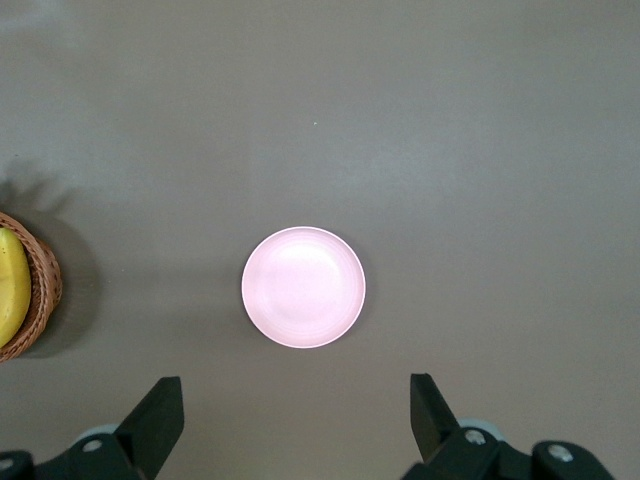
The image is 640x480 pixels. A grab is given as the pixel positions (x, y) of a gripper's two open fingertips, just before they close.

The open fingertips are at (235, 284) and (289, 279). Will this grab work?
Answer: Yes

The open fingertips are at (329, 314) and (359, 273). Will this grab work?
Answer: No

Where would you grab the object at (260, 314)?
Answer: [[319, 289], [368, 298]]

